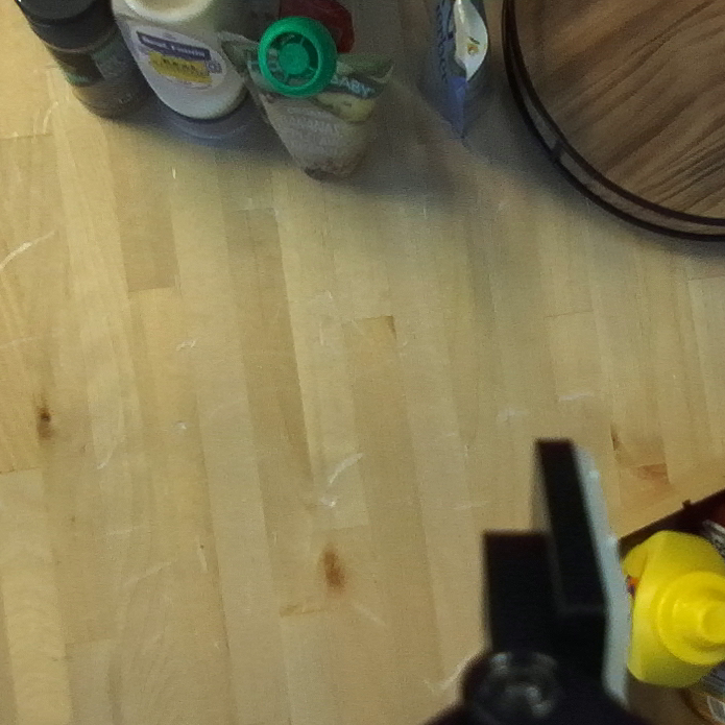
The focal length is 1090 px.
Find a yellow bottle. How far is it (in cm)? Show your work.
Location: (687, 613)
Edges: (683, 533), (690, 684)
Apparent size = √((690 - 683)² + (684 - 533)²) = 151 px
True size ≈ 6.6 cm
Depth = focal length × true size / apparent size = 1090 × 6.6 / 151 = 47.6 cm
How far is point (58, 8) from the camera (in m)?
0.489
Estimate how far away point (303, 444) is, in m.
0.598
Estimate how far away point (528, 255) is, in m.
0.615
